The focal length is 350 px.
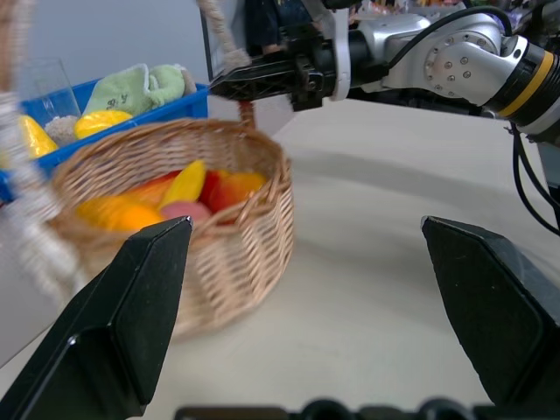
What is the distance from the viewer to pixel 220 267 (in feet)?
0.683

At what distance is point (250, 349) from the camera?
0.260 m

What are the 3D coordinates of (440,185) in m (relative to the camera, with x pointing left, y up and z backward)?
(-0.204, 0.032, -0.435)

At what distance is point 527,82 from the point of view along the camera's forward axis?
0.255 metres

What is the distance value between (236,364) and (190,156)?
7.61 inches

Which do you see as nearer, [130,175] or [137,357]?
[137,357]

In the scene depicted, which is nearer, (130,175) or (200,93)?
(130,175)

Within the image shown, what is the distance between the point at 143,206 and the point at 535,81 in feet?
1.013

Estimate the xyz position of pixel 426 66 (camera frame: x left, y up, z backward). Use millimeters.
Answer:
(-117, 115, -272)

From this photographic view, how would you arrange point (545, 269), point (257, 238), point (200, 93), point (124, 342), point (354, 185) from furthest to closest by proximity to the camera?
point (200, 93) > point (354, 185) > point (545, 269) > point (257, 238) > point (124, 342)

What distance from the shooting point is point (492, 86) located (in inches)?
10.30

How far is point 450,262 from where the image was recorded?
0.288 ft

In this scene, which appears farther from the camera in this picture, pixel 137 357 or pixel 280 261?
pixel 280 261

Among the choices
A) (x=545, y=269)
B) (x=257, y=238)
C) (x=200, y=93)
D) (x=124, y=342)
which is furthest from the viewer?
(x=200, y=93)

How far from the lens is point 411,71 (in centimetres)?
28.0

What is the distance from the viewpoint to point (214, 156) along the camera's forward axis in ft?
1.082

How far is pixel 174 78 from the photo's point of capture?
595mm

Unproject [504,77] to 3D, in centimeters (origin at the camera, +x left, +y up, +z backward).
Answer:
(-16.9, 10.1, -25.6)

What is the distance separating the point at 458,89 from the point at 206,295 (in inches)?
9.68

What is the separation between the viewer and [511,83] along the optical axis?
257 mm

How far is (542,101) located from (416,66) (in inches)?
3.82

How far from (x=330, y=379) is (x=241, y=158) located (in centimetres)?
19.4

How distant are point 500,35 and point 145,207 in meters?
0.298
